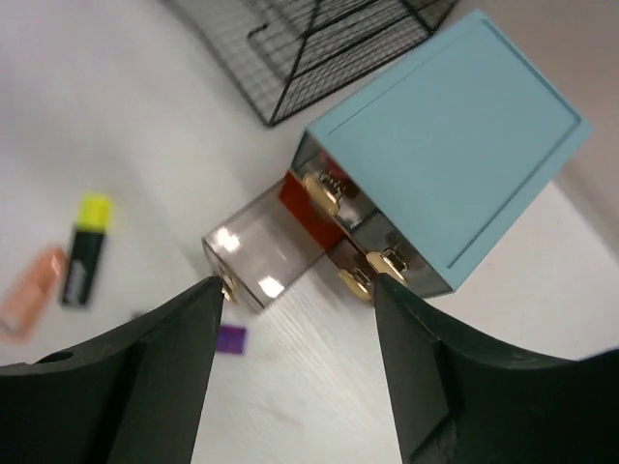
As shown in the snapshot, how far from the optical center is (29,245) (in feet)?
1.122

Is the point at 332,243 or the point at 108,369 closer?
the point at 108,369

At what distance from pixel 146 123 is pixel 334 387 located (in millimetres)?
333

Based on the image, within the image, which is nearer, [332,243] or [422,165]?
[422,165]

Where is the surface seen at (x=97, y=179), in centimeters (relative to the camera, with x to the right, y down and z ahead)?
(-21.0, -5.4, 37.2)

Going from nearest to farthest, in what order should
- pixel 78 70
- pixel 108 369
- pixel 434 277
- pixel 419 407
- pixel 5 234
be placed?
pixel 108 369 → pixel 419 407 → pixel 434 277 → pixel 5 234 → pixel 78 70

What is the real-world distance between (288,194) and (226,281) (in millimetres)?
104

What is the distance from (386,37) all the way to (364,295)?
0.364 m

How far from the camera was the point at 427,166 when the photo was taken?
11.69 inches

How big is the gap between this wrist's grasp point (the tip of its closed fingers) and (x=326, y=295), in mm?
255

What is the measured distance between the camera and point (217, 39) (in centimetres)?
45.1

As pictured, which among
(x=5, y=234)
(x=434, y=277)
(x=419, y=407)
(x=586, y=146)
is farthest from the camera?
(x=586, y=146)

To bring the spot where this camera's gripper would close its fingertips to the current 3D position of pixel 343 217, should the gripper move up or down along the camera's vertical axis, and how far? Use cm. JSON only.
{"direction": "up", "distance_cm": 3.4}

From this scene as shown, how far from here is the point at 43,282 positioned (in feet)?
1.087

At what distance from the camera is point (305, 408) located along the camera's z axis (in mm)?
364

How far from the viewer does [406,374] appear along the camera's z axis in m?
0.102

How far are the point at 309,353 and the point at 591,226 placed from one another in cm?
43.5

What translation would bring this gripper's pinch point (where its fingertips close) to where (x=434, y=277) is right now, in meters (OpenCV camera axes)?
(0.095, 0.012, 0.129)

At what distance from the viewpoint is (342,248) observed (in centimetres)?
36.4

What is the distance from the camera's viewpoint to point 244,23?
0.467 m

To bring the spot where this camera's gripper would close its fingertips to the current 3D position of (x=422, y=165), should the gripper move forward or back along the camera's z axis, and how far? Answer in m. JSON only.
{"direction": "forward", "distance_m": 0.147}

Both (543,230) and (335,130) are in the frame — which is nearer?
(335,130)

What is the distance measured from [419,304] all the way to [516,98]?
31.3 cm

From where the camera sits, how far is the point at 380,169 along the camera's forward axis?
0.286 metres

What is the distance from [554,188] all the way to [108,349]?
59.0cm

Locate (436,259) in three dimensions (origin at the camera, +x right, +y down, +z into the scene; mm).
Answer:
(90, 18, 275)

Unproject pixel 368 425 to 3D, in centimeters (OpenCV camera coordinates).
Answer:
(5.7, 18.9, 37.5)
